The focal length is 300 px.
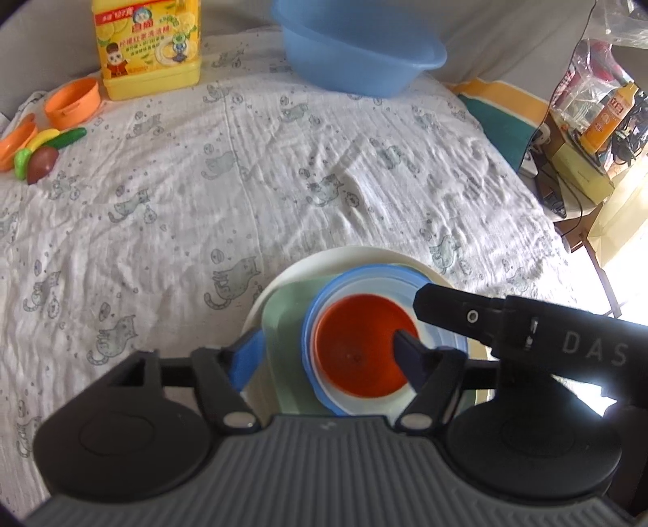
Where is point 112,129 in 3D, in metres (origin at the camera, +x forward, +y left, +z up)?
(0.281, 0.269, 0.165)

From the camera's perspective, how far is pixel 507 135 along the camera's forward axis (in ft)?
1.516

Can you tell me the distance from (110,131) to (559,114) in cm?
99.7

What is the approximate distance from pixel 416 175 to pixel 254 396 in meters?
0.282

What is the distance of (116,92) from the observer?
0.298 meters

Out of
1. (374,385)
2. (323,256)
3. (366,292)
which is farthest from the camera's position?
(323,256)

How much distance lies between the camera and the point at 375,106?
0.386 meters

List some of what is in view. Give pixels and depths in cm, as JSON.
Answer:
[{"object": "cloth", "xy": [284, 170], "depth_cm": 29.5}]

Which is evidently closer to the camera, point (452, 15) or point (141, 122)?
point (141, 122)

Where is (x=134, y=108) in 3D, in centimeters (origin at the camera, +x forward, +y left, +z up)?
(29.9, 25.3, 19.9)

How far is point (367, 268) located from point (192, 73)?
0.368 metres

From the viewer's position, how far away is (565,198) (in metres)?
0.486

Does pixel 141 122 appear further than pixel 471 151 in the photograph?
No

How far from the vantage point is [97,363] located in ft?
0.553

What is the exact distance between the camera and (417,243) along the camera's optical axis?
27.5 centimetres

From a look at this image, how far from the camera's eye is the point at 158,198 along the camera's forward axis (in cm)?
24.9

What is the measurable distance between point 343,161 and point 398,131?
11.2 centimetres

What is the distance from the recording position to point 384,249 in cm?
24.2
